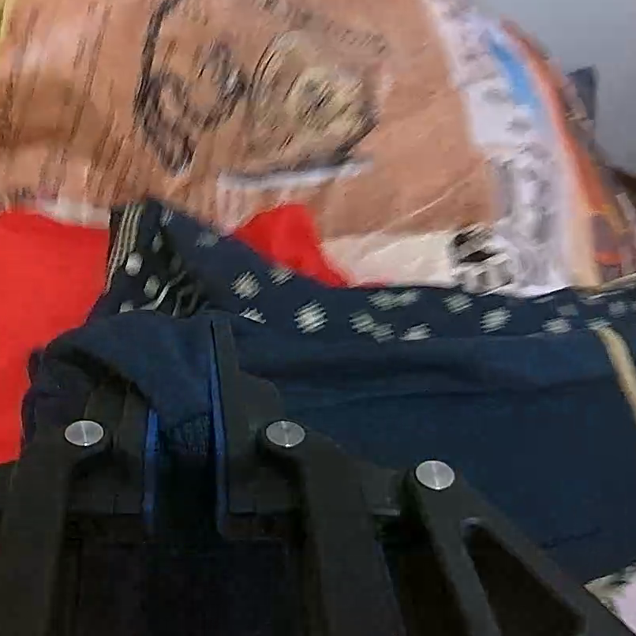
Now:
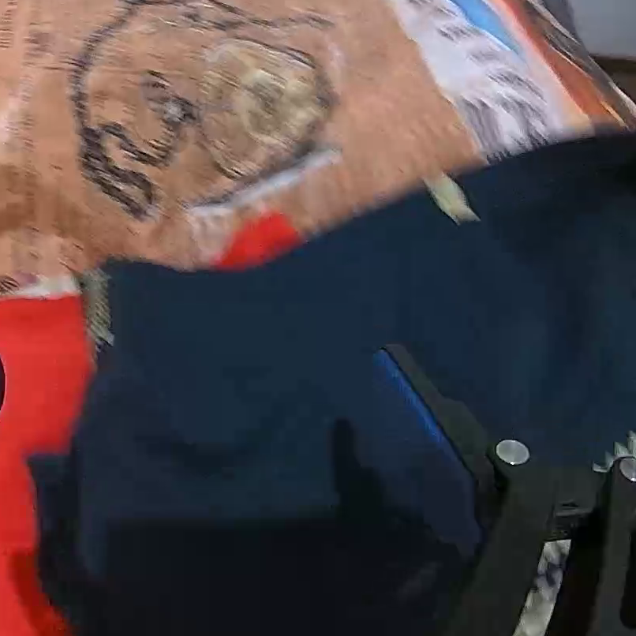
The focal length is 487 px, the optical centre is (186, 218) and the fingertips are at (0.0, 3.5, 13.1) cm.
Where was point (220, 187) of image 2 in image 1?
[253, 164]
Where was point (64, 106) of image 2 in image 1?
[135, 44]
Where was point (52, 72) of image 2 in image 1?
[133, 8]
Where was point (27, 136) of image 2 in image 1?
[93, 60]
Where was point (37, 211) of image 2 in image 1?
[78, 134]
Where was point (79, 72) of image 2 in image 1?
[158, 17]
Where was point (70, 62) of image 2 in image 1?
[152, 5]
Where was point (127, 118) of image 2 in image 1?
[187, 75]
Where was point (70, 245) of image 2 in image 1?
[99, 176]
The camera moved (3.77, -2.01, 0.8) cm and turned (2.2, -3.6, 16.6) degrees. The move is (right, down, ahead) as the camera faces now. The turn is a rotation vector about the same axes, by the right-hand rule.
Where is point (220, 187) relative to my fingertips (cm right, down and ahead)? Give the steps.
Same point in image 1: (253, 164)
Lens distortion: small
With the camera's turn undone = (253, 164) rotated by (-2.2, 3.6, -16.6) degrees = (268, 161)
Parallax in x = 268 - 220 = 48 px
Pixels from centre = 268 - 186 = 82 px
Depth = (focal length * move right - pixels from centre * move ahead) / parallax = (487 * 3.77 - 82 * 0.8) / 48 = (1835.99 - 65.6) / 48 = 1770.39 / 48 = 36.9 cm
Right of the camera = (x - centre x) * depth / focal length = (220 - 186) * 36.9 / 487 = 2.6 cm
Down from the camera = (y - centre y) * depth / focal length = (187 - 218) * 36.9 / 487 = -2.3 cm
From the fingertips = (right, down, depth) - fingertips = (2.6, -2.3, 36.9) - (0.0, 3.5, 13.1) = (2.6, -5.8, 23.8) cm
Would the fingertips close on that exact spot? no
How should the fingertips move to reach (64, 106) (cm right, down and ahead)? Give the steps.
Same point in image 1: (135, 44)
Lens distortion: small
With the camera's turn undone = (135, 44) rotated by (-2.2, 3.6, -16.6) degrees = (122, 83)
Parallax in x = 122 - 64 = 58 px
Pixels from centre = 122 - 186 = -64 px
Depth = (focal length * move right - pixels from centre * move ahead) / parallax = (487 * 3.77 - (-64) * 0.8) / 58 = (1835.99 - (-51.2)) / 58 = 1887.19 / 58 = 32.5 cm
Right of the camera ~ -8.5 cm
Down from the camera ~ -7.8 cm
From the fingertips = (right, down, depth) - fingertips = (-8.5, -7.8, 32.5) - (0.0, 3.5, 13.1) = (-8.5, -11.3, 19.4) cm
Would the fingertips close on that exact spot? no
